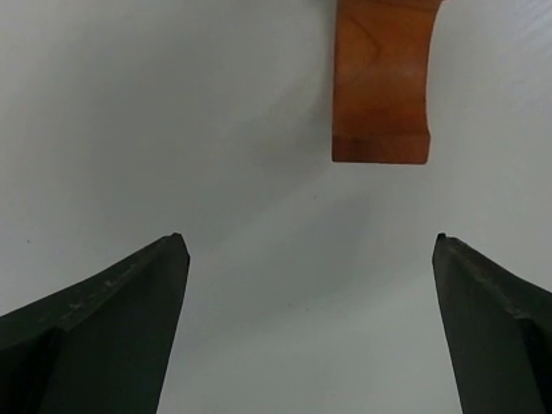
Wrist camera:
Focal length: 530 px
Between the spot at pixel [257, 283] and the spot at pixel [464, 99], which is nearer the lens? The spot at pixel [464, 99] is closest.
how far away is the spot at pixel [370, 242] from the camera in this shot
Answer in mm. 211 mm, roughly.
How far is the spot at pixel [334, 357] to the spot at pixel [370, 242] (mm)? Straight line: 70 mm.
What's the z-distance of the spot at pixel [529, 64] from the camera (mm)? Depth: 165 mm.
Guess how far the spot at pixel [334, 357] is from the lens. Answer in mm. I'd estimate 251 mm.
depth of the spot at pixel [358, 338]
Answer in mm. It's roughly 243 mm from the lens.
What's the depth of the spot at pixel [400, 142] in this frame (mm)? Depth: 155 mm.
